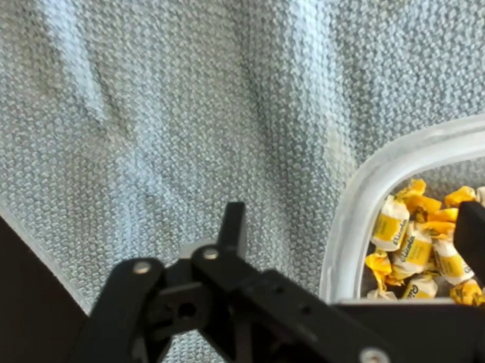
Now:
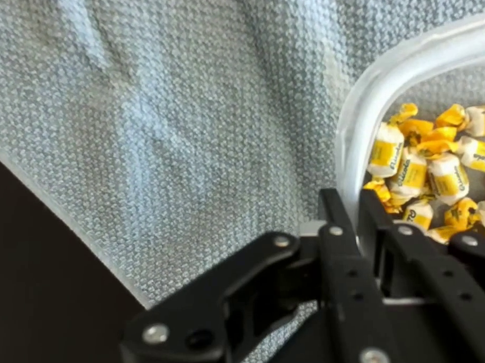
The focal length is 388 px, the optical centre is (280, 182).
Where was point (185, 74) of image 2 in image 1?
[183, 133]
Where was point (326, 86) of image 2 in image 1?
[326, 160]
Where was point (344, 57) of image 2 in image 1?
[346, 130]
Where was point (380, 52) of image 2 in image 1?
[384, 129]
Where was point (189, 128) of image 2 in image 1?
[184, 185]
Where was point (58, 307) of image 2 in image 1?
[35, 351]
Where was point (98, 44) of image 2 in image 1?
[97, 96]
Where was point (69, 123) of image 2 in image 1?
[62, 171]
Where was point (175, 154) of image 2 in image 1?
[167, 210]
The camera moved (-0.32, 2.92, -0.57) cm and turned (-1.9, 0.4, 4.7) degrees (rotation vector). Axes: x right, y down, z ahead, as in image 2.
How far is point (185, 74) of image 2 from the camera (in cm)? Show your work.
In image 1: (183, 133)
Lens distortion: small
With the camera's turn undone = (183, 133) rotated by (1.9, -0.4, -4.7) degrees = (175, 128)
Disparity in y = 128 - 74 = 54 px
Pixels from centre = 128 - 182 = -54 px
Depth = (focal length × move down - pixels from centre × move ahead) / disparity = (388 × 2.92 - (-54) × (-0.57)) / 54 = (1132.96 - 30.78) / 54 = 1102.18 / 54 = 20.4 cm
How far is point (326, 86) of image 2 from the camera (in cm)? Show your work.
In image 1: (326, 160)
Lens distortion: small
With the camera's turn undone = (326, 160) rotated by (1.9, -0.4, -4.7) degrees = (321, 144)
Disparity in y = 144 - 86 = 58 px
Pixels from centre = 144 - 182 = -38 px
Depth = (focal length × move down - pixels from centre × move ahead) / disparity = (388 × 2.92 - (-38) × (-0.57)) / 58 = (1132.96 - 21.66) / 58 = 1111.3 / 58 = 19.2 cm
